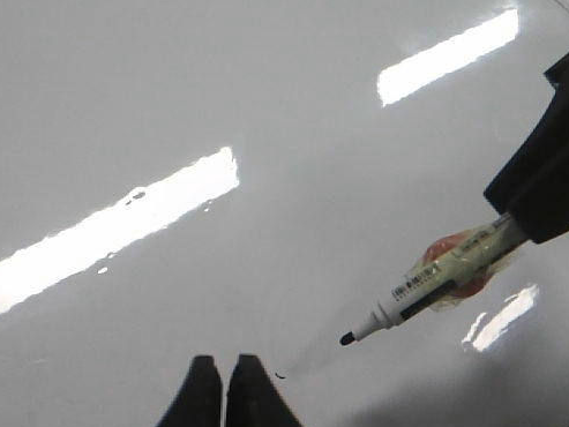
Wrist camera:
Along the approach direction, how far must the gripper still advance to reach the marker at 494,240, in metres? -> Estimated 0.127 m.
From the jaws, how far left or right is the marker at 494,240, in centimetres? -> Something like 11.6 cm to the right.
